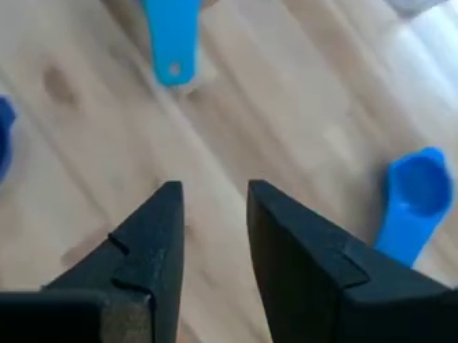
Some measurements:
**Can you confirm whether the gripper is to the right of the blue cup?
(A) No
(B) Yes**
(A)

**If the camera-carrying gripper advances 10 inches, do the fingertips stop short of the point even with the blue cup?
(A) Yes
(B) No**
(B)

